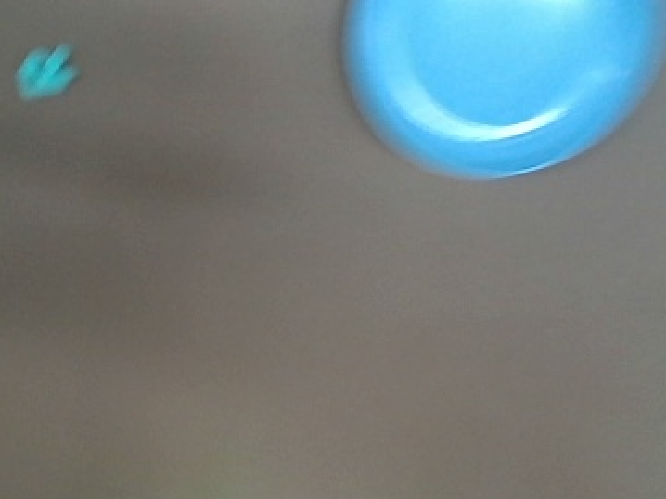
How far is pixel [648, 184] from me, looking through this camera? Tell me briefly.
The depth of pixel [648, 184] is 542 millimeters.
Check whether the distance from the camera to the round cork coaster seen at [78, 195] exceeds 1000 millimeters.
I can't spot any round cork coaster.
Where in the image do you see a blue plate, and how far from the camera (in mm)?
[509, 17], 495 millimeters
